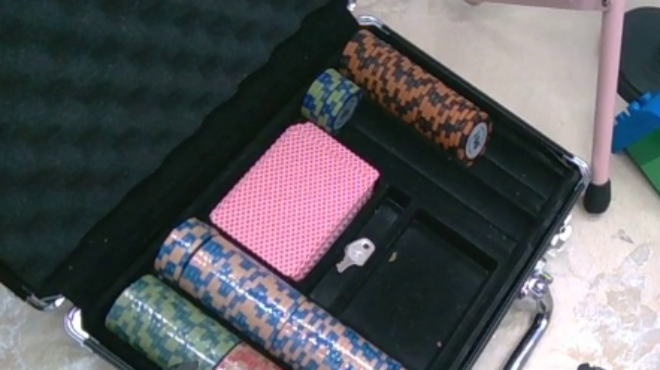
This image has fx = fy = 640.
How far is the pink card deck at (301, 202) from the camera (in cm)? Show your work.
Real size: about 7.3 cm
Opposite edges: (254, 163), (339, 234)
Size in the image = sqrt((339 - 254)^2 + (234 - 163)^2) = 111 px
Depth = focal length * real size / size in the image = 640 * 7.3 / 111 = 42.1 cm
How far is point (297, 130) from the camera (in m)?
0.435
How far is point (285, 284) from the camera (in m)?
0.387
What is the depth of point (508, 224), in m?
0.449
